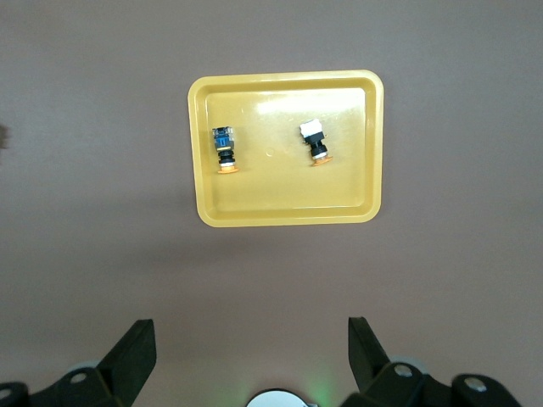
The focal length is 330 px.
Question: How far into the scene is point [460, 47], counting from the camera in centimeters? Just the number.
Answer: 55.5

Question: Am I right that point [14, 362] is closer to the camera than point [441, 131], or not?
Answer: no

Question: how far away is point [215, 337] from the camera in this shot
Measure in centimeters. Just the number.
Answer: 67.9

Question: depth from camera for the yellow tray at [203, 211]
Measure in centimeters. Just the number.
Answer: 59.9

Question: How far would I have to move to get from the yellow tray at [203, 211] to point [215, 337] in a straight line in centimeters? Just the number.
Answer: 27.6

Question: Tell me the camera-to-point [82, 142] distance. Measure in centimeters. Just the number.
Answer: 60.5

